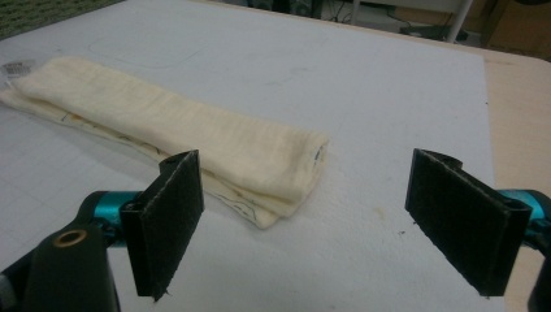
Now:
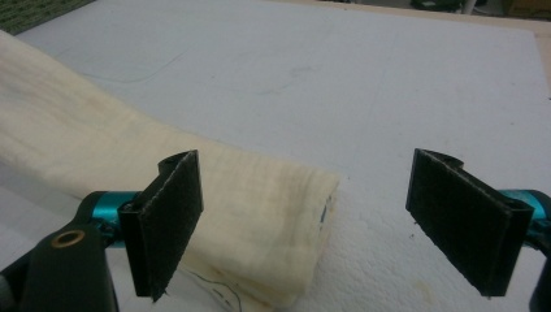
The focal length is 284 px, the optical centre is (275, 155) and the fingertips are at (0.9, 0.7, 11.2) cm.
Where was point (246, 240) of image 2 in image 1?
[261, 172]
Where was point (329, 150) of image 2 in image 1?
[321, 125]
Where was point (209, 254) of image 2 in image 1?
[234, 177]
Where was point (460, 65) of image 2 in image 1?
[425, 75]
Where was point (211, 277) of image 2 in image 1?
[233, 198]
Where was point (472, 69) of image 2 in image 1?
[433, 79]
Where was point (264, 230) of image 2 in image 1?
[274, 167]
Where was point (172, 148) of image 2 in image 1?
[205, 114]
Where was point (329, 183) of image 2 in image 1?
[322, 138]
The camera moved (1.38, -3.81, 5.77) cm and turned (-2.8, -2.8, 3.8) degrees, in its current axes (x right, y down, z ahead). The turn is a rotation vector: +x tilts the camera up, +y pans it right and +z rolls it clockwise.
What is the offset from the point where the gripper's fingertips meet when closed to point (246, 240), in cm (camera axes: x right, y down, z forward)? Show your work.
In image 1: (261, 172)
Lens distortion: small
With the camera's turn undone = (261, 172) rotated by (2.8, 2.8, -3.8) degrees = (276, 159)
Parallax in y = 159 - 240 = -81 px
Pixels from centre = 159 - 155 = 4 px
Depth = (focal length * move down - pixels from centre * move ahead) / parallax = (284 * (-3.81) - 4 * 5.77) / (-81) = (-1082.04 - 23.08) / (-81) = -1105.12 / (-81) = 13.6 cm
Right of the camera = (x - centre x) * depth / focal length = (246 - 275) * 13.6 / 284 = -1.4 cm
Down from the camera = (y - centre y) * depth / focal length = (240 - 155) * 13.6 / 284 = 4.1 cm
From the fingertips = (right, down, depth) - fingertips = (-1.4, 4.1, 13.6) - (0.9, 0.7, 11.2) = (-2.3, 3.4, 2.4) cm
Between the fingers? no
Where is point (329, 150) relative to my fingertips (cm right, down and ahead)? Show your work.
In image 1: (321, 125)
Lens distortion: small
With the camera's turn undone = (321, 125) rotated by (2.8, 2.8, -3.8) degrees = (333, 107)
Parallax in y = 107 - 150 = -43 px
Pixels from centre = 107 - 155 = -48 px
Depth = (focal length * move down - pixels from centre * move ahead) / parallax = (284 * (-3.81) - (-48) * 5.77) / (-43) = (-1082.04 - (-276.96)) / (-43) = -805.08 / (-43) = 18.7 cm
Right of the camera = (x - centre x) * depth / focal length = (329 - 275) * 18.7 / 284 = 3.6 cm
Down from the camera = (y - centre y) * depth / focal length = (150 - 155) * 18.7 / 284 = -0.3 cm
From the fingertips = (right, down, depth) - fingertips = (3.6, -0.3, 18.7) - (0.9, 0.7, 11.2) = (2.7, -1.0, 7.5) cm
Between the fingers? no
